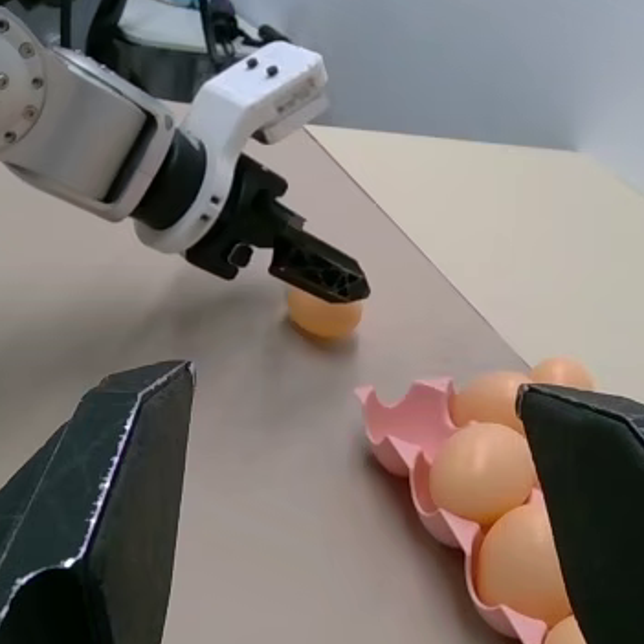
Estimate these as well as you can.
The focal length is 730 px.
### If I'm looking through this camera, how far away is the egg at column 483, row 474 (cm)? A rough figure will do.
29

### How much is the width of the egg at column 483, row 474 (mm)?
40

